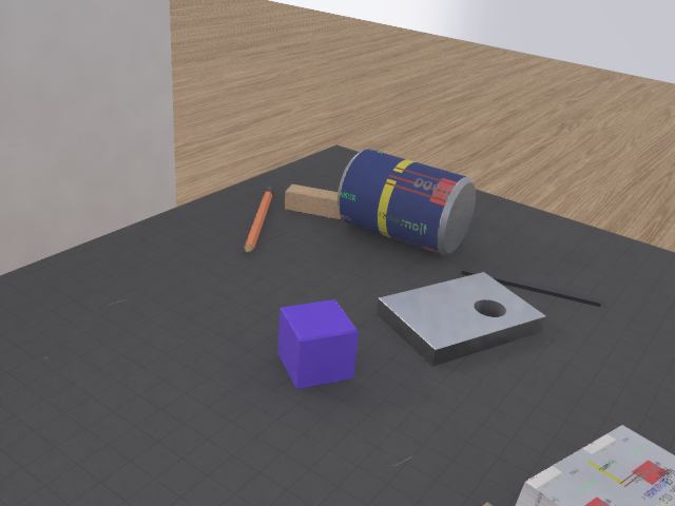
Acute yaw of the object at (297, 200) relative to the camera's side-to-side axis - 15 degrees
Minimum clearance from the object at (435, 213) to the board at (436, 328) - 4 cm
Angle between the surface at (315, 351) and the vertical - 0 degrees
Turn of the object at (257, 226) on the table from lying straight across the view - 87 degrees
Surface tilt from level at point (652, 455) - 14 degrees
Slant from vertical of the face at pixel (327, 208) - 0 degrees
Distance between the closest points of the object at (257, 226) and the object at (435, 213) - 7 cm
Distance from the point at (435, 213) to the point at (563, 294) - 13 cm
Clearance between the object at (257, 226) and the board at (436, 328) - 13 cm
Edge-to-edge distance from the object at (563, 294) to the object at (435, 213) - 2 cm
